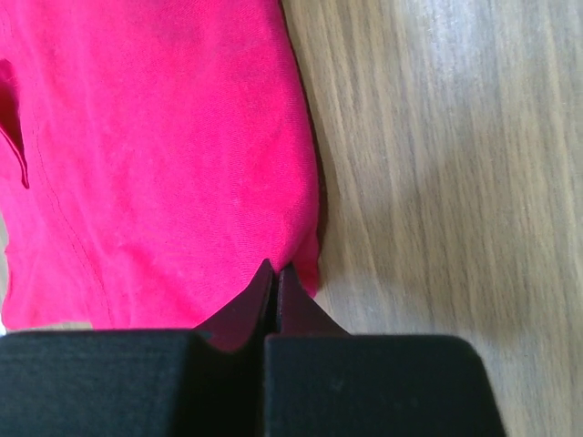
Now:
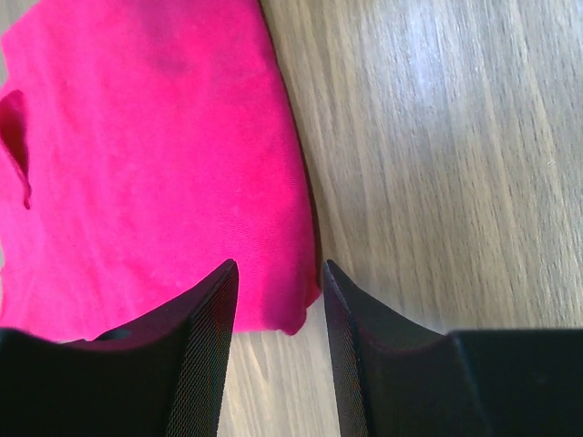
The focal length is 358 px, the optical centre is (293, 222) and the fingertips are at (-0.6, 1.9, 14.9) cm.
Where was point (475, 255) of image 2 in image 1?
[522, 257]
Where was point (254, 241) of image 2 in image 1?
[258, 236]
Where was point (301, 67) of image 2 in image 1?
[316, 30]
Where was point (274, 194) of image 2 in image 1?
[279, 187]
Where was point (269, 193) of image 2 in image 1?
[273, 185]
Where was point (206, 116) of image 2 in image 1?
[206, 94]
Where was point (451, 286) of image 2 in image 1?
[490, 291]
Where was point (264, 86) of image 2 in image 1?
[270, 58]
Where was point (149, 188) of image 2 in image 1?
[148, 171]
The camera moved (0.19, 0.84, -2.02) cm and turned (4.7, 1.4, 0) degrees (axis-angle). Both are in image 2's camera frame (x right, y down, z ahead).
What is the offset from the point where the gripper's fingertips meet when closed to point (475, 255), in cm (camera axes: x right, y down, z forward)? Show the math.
Match in image 1: (522, 257)
Lens distortion: small
Without the rotation = (522, 257) rotated by (-4.7, -1.4, 0) degrees = (512, 286)
Parallax in x = 512 - 475 = 37 px
Pixels from centre = 512 - 293 = 219 px
Depth = (focal length * move right - pixels from centre * move ahead) / parallax = (358 * 0.19 - 219 * (-2.02)) / 37 = (68.02 - (-442.38)) / 37 = 510.4 / 37 = 13.8 cm
Right of the camera = (x - centre x) * depth / focal length = (475 - 293) * 13.8 / 358 = 7.0 cm
Down from the camera = (y - centre y) * depth / focal length = (255 - 222) * 13.8 / 358 = 1.3 cm
Offset = (right, down, depth) - fingertips = (7.0, 1.3, 13.8) - (-0.6, 1.9, 14.9) = (7.6, -0.6, -1.1) cm
Would the fingertips close on that exact spot? no
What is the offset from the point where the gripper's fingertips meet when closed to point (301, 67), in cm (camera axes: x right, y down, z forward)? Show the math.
Match in image 1: (316, 30)
Lens distortion: small
Without the rotation = (316, 30) rotated by (-4.7, -1.4, 0) degrees = (306, 67)
Parallax in x = 306 - 301 = 5 px, too small to triangulate
Depth by eye: about 16.4 cm
Right of the camera = (x - centre x) * depth / focal length = (301 - 293) * 16.4 / 358 = 0.4 cm
Down from the camera = (y - centre y) * depth / focal length = (67 - 222) * 16.4 / 358 = -7.1 cm
Offset = (right, down, depth) - fingertips = (0.4, -7.1, 16.4) - (-0.6, 1.9, 14.9) = (1.0, -9.0, 1.5) cm
Would the fingertips close on that exact spot? no
